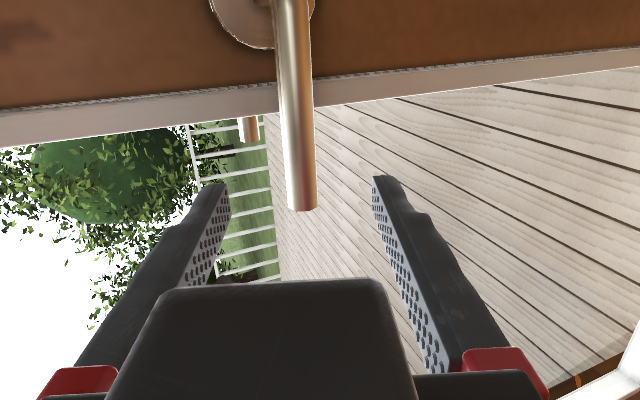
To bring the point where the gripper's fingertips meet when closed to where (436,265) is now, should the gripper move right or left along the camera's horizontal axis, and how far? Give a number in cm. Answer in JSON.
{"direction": "right", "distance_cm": 4.2}

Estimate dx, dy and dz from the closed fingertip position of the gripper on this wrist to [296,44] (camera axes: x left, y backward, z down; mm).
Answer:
(2, 4, -68)

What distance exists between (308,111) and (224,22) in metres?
0.070

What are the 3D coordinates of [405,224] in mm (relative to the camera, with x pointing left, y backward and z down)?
(-29, -124, 8)

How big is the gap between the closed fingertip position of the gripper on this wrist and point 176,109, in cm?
9.6

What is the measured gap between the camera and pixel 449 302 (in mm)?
89

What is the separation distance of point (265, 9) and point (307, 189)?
101 mm

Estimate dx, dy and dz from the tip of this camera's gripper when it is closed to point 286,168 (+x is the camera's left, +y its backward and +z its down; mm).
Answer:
(9, -26, -15)

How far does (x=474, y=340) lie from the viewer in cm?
7.9

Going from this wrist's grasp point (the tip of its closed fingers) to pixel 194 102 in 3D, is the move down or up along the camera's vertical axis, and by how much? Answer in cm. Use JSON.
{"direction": "up", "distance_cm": 5.4}

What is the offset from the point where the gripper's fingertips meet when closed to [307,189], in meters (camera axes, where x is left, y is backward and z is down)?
(-0.002, -0.028, -0.004)

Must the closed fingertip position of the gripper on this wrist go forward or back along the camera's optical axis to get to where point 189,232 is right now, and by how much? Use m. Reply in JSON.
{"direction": "back", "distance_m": 0.044}

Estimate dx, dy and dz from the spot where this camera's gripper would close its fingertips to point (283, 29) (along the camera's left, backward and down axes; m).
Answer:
(0.007, 0.007, -0.073)

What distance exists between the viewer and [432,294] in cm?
9.3

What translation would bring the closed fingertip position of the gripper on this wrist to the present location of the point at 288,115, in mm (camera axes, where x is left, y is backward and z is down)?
(7, -10, -39)

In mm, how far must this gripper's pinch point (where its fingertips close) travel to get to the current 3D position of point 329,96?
98

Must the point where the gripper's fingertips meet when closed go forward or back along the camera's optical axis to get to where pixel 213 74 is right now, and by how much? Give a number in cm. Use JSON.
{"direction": "forward", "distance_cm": 4.3}

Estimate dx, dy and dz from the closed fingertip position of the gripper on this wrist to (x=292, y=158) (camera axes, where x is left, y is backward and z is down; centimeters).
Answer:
(0.5, -2.0, -1.9)

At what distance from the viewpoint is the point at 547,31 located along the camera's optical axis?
0.290 m
